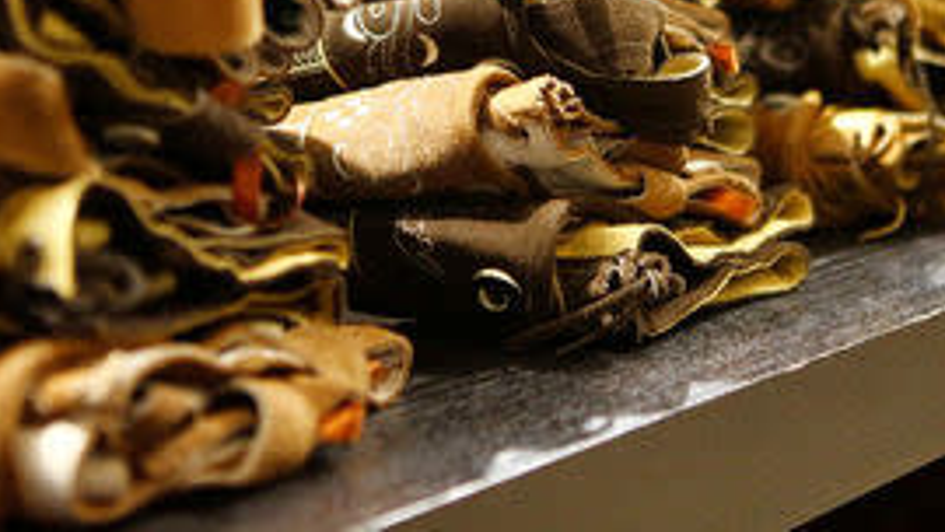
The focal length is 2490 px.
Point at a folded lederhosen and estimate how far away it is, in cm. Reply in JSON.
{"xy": [509, 148], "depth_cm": 142.5}
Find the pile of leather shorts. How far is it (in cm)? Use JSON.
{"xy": [516, 33], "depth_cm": 146.1}
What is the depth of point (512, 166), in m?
1.424
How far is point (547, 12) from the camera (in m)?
1.451
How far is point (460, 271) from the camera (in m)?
1.438
